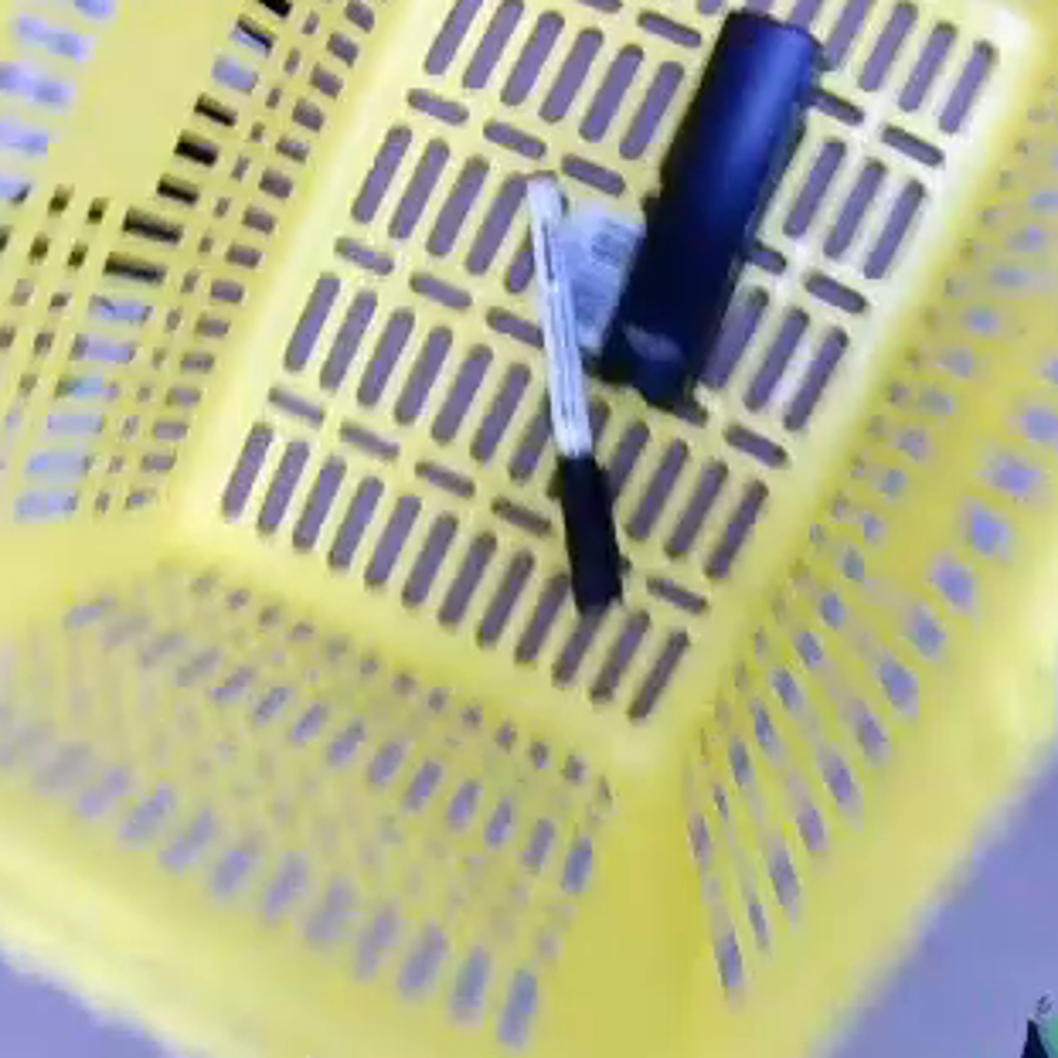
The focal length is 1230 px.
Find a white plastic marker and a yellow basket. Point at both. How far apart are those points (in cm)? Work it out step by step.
White plastic marker: at (586, 508), depth: about 36.5 cm
Yellow basket: at (134, 583), depth: about 35.6 cm
Offset across the image: about 13.9 cm
Depth offset = 36.5 - 35.6 = 0.9 cm
Distance = sqrt(offset across the image^2 + depth offset^2) = sqrt(13.9^2 + 0.9^2) = 13.9 cm
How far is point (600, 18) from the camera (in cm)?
34.1
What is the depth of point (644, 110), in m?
0.35
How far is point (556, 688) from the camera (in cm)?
39.7
